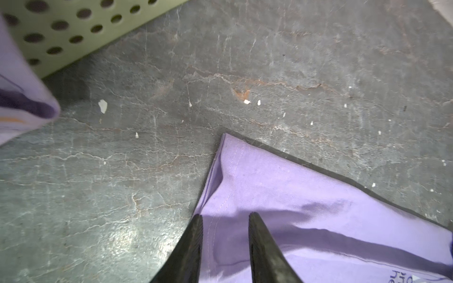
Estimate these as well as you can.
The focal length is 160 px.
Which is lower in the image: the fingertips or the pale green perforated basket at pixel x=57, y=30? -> In the image, the fingertips appear lower than the pale green perforated basket at pixel x=57, y=30.
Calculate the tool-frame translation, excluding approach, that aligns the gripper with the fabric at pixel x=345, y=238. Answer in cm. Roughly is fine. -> To line the gripper up with the fabric at pixel x=345, y=238 in its own frame, it should move 15 cm right and 11 cm down.
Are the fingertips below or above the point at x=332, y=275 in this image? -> The fingertips appear above the point at x=332, y=275 in the image.
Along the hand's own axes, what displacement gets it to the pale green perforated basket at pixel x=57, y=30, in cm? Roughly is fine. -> Go 10 cm left, 10 cm up and 5 cm forward.
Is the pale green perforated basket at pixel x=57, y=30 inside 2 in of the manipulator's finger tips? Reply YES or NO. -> NO.
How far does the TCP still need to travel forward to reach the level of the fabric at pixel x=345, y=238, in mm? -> It's 58 mm.
